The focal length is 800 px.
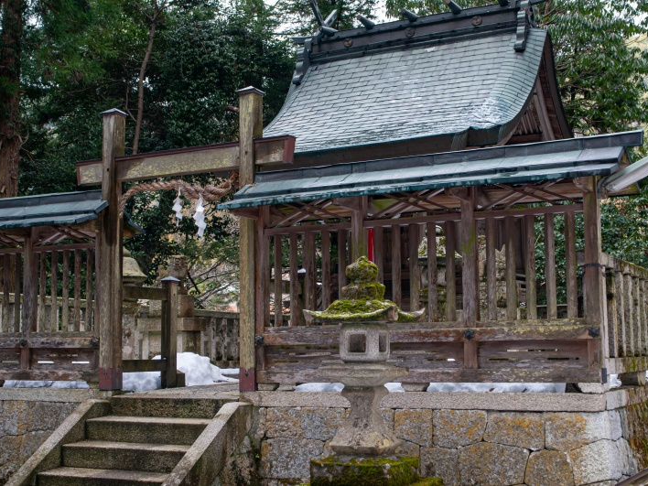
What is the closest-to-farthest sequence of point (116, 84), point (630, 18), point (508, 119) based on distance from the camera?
point (508, 119) < point (630, 18) < point (116, 84)

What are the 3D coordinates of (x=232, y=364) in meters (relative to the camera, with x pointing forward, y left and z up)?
(15.43, 1.78, -2.36)

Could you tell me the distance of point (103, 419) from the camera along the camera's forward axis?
31.2 feet

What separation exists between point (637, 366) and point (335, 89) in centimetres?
698

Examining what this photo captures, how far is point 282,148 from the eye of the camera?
9421 mm

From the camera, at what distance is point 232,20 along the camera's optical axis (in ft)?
72.7

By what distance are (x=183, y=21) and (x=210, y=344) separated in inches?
419

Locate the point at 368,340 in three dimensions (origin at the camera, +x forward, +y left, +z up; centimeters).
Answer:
(710, -40, -87)

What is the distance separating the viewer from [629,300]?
9.03 m

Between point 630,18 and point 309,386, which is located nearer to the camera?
point 309,386

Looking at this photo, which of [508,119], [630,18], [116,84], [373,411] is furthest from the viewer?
[116,84]

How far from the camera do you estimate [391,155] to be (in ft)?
35.7

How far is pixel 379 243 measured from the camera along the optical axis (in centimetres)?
959

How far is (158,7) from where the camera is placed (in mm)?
22599

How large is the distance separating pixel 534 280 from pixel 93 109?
1630 centimetres

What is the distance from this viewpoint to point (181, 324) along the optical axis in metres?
13.8

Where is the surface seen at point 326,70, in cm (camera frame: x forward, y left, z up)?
(1456, -4, 315)

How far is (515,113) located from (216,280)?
1840cm

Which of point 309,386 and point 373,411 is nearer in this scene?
point 373,411

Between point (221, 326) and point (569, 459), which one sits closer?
point (569, 459)

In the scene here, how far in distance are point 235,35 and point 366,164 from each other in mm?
14303

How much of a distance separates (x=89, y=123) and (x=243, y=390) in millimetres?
13621

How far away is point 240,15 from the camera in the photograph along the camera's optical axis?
75.4 ft
